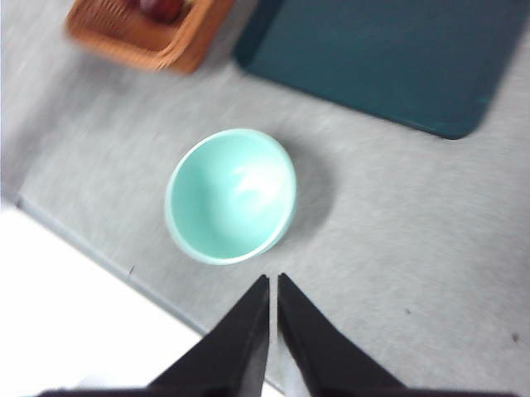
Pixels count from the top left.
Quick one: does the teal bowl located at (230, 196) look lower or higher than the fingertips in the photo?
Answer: The teal bowl located at (230, 196) is higher in the photo.
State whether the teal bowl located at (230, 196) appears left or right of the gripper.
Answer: Left, no doubt.
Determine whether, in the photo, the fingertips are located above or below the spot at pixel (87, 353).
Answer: The fingertips appear above the spot at pixel (87, 353) in the photo.
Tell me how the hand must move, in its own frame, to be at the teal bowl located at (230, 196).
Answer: Go 4.2cm left, 6.4cm down and 25.0cm forward.
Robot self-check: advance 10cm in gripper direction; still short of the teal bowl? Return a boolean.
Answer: True
